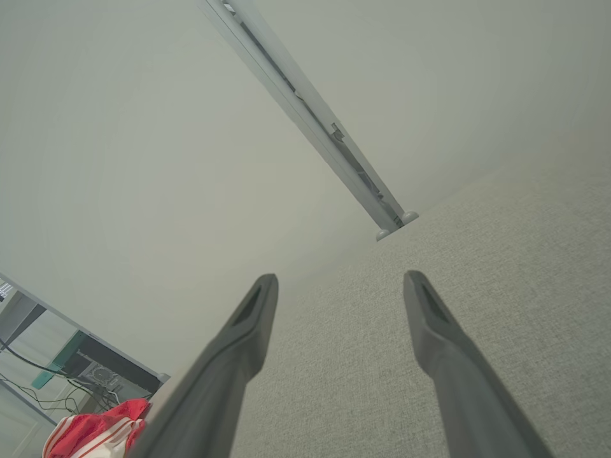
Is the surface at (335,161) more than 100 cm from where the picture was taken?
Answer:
no
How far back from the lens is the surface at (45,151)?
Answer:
Its depth is about 75.3 cm.
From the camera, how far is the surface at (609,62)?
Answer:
About 49.0 cm.
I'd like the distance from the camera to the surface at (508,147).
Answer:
I'd say 58.3 cm.
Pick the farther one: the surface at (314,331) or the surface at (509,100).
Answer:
Looks like the surface at (509,100).
